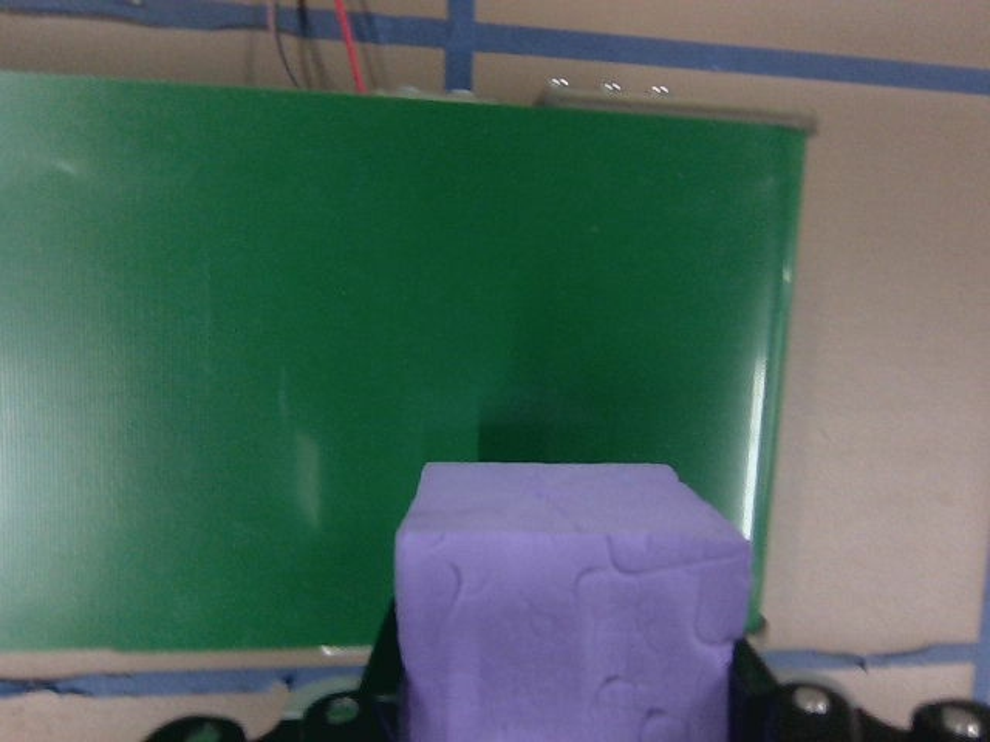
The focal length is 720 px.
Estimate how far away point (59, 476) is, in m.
0.181
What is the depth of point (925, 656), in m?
0.309
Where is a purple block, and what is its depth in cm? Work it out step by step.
Position in the image: (573, 595)
Edges: (396, 602), (746, 602)
Size in pixels = 746 - 396 = 350 px
Real size: about 6.0 cm
Depth = focal length * real size / size in pixels = 720 * 6.0 / 350 = 12.3 cm
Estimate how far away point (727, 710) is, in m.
0.123
